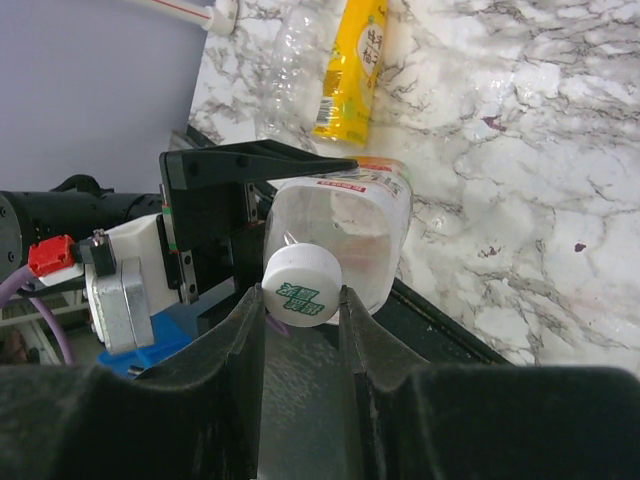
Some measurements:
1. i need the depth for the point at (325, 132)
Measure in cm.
About 44.2 centimeters
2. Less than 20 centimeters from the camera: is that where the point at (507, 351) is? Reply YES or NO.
NO
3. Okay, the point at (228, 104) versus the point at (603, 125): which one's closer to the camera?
The point at (603, 125)
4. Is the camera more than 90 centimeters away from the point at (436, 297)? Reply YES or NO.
NO
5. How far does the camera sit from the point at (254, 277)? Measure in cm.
About 30.5 centimeters
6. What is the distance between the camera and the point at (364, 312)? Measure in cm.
About 11.1 centimeters
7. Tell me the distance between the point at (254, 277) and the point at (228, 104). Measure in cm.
About 45.7 centimeters
